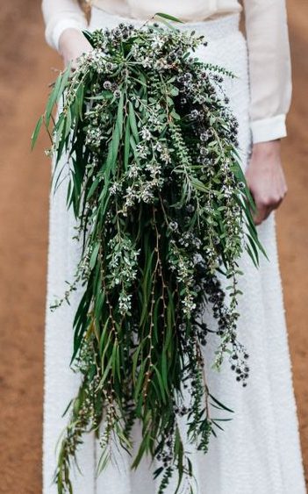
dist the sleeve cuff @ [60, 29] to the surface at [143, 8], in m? Approximately 0.165 metres.
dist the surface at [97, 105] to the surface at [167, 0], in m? Approximately 0.310 metres.
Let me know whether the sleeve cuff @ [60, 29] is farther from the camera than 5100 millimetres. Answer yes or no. No.
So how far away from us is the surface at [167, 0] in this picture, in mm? Approximately 2052 millimetres.
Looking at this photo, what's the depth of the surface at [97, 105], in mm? Approximately 1841 millimetres.
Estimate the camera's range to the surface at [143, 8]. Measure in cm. Approximately 206.2 centimetres.
